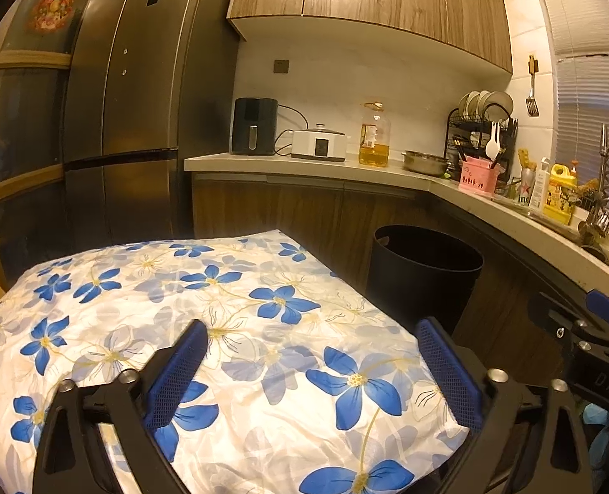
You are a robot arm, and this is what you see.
Quick one: depth of the point at (320, 319)? Report lengths in inches. No need to be exact. Format: JSON
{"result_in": 13}
Let me know whether the point at (423, 261) is farther from the camera than 40 in. Format: JSON
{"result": false}
which is nearer, the point at (513, 239) or the point at (286, 172)
Format: JSON
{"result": "point at (513, 239)"}
Find the distance between the point at (205, 411) and the camera. Report lengths in inches. No need to be exact. Format: JSON
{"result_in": 8}
Q: distance between the point at (286, 172) and the point at (160, 231)? Report lengths in inches. No need to be exact. Format: JSON
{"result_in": 22}
Okay, the point at (160, 231) versus the point at (438, 420): which one's closer to the camera? Format: JSON
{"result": "point at (438, 420)"}
